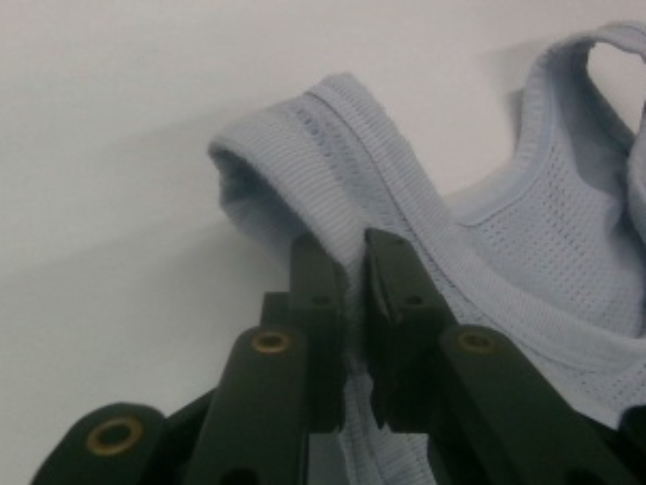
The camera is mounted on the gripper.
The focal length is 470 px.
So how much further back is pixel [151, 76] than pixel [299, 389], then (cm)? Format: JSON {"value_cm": 9.8}
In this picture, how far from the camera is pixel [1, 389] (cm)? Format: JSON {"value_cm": 11.0}
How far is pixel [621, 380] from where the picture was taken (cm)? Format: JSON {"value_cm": 17.0}
